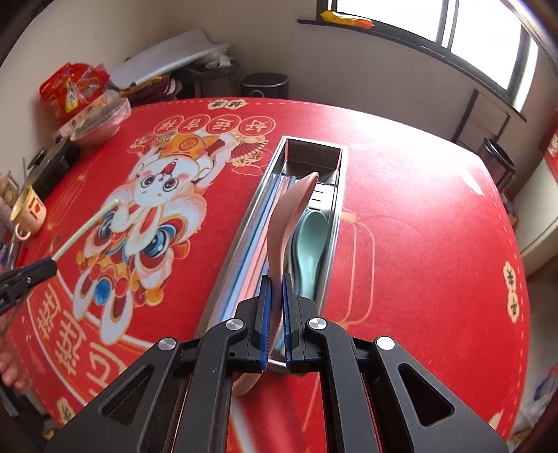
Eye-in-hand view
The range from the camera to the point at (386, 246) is 0.24 meters.
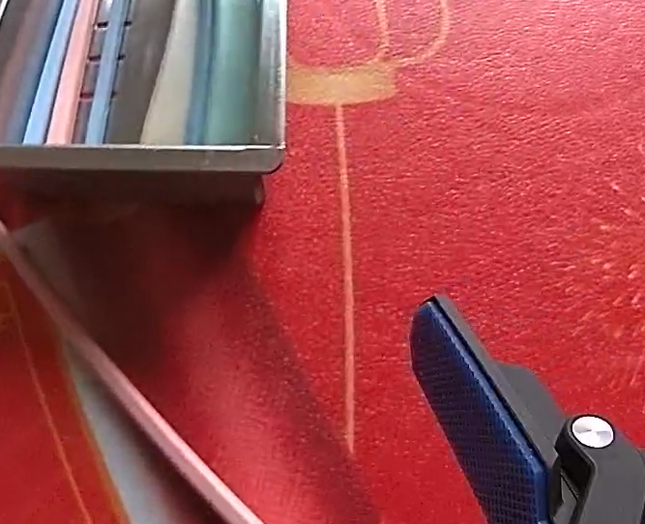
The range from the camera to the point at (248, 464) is 0.16 meters.
